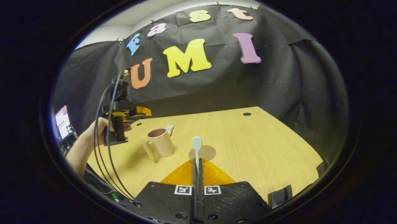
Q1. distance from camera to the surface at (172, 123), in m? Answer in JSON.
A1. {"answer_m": 0.644}

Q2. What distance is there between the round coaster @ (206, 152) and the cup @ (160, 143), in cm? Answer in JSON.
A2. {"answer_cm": 15.2}

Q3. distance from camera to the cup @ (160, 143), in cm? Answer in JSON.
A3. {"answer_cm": 27.3}

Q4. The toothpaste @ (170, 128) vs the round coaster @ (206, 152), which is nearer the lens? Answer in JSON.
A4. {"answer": "round coaster"}

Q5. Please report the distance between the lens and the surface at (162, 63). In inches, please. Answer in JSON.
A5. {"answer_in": 26.3}

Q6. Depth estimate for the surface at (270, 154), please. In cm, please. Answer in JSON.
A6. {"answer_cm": 21.7}

